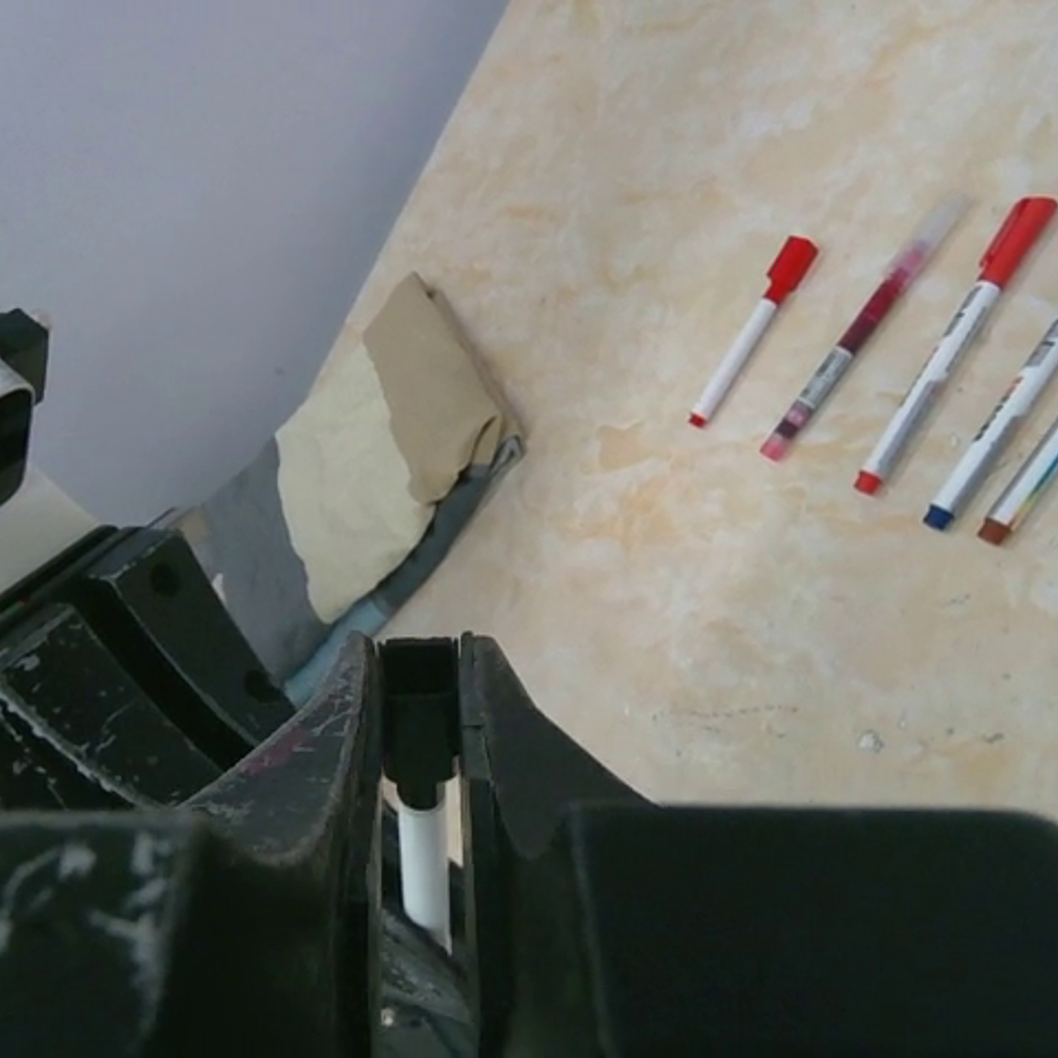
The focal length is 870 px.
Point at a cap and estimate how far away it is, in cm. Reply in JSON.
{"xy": [1032, 214], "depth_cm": 35.3}
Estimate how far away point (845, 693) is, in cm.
35.2
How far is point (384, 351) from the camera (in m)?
0.607
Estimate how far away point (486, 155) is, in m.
0.654
